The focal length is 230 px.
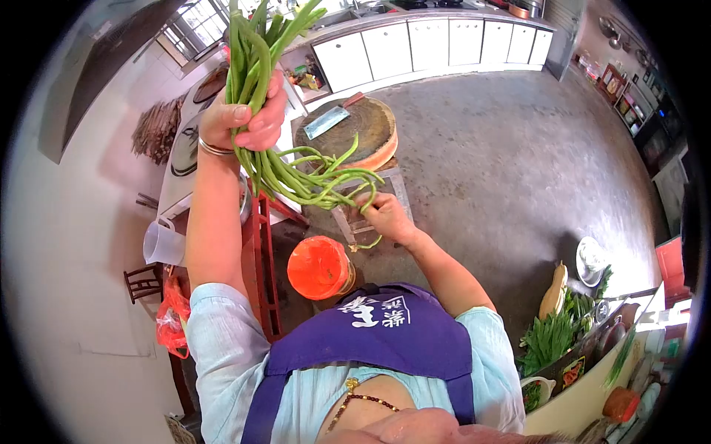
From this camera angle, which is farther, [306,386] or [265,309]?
[265,309]

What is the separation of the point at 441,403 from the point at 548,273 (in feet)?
5.09

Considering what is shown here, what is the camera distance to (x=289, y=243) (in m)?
1.73

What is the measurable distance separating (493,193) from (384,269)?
92.8 cm

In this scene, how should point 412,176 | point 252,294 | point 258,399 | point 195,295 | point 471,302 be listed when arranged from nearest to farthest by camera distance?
point 258,399, point 195,295, point 471,302, point 252,294, point 412,176

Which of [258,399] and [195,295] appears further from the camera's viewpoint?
[195,295]

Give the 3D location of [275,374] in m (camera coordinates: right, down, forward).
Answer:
(-0.086, 0.157, 0.211)

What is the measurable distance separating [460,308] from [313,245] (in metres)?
0.90

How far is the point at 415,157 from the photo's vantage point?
5.173 feet

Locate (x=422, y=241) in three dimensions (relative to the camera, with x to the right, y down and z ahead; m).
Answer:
(0.121, 0.011, 0.381)

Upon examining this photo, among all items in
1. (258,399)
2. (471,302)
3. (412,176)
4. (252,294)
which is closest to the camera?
(258,399)

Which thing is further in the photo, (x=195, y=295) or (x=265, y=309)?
(x=265, y=309)

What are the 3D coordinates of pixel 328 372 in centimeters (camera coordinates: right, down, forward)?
(-2.5, 14.8, 21.3)

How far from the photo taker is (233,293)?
0.894 ft

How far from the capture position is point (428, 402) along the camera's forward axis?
17.1 cm

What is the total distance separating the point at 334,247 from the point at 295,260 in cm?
23.1

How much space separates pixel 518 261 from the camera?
1.18 m

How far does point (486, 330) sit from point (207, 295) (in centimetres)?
39.3

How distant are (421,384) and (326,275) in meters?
1.15

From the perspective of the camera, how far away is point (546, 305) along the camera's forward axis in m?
0.96

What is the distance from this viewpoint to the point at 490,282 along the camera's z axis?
1.19 m

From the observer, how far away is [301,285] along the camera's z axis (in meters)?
1.17

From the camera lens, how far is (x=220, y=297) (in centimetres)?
25.1
